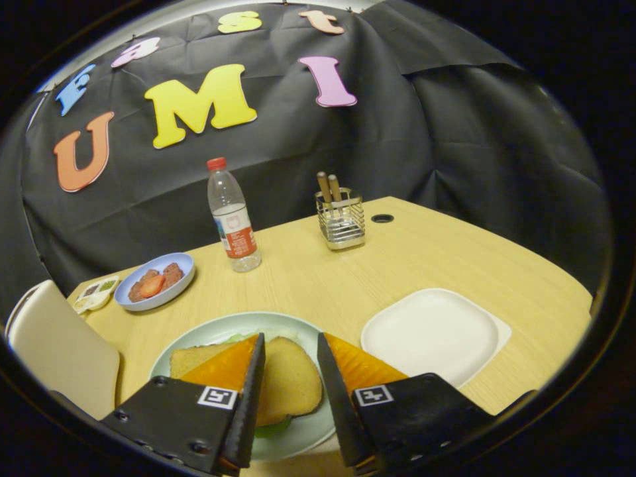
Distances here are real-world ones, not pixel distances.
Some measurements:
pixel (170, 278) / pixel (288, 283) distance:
24.0 cm
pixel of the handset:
no handset in view
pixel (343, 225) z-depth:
38.3 cm
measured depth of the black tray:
not in frame
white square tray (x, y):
(433, 334)
